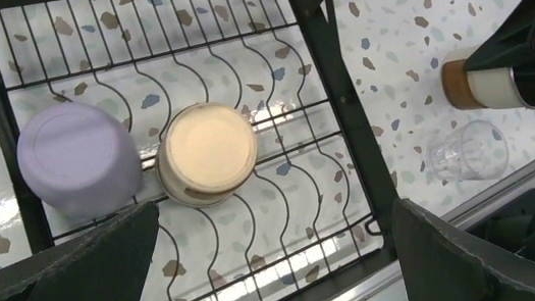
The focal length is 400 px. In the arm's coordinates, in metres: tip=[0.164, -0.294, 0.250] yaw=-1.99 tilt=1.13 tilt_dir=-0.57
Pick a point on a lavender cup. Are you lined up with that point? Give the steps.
Lavender cup: at (77, 154)
Spot straight below the gripper: (204, 231)
Gap right in the image ~ -0.088 m
Gap up in the image ~ 0.036 m
Image right, in the arm's axes = (cos(yaw), sin(yaw)) = (cos(-1.99), sin(-1.99)) = (-0.407, -0.913)
Image up, in the arm's axes = (-sin(yaw), cos(yaw)) = (0.913, -0.407)
Move = gap right * image right + gap up * image up = -0.088 * (-0.407, -0.913) + 0.036 * (0.913, -0.407) = (0.069, 0.066) m
New position = tip + move = (0.164, -0.294) + (0.069, 0.066) = (0.233, -0.228) m
Distance to move = sqrt(0.069**2 + 0.066**2) = 0.095 m
Lined up (within 0.02 m)? 0.095 >= 0.02, so no
